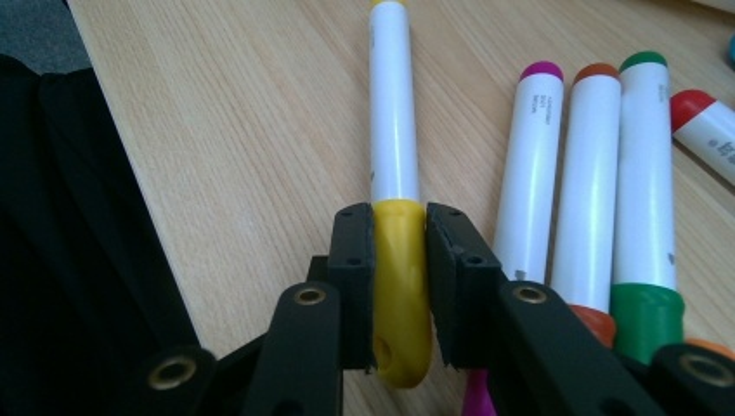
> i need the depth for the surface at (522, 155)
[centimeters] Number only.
11.5
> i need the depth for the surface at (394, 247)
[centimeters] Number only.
8.7
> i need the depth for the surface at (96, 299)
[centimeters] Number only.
16.0
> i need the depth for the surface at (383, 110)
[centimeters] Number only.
10.0
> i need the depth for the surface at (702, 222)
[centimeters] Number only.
12.2
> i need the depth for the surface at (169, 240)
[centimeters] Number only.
11.6
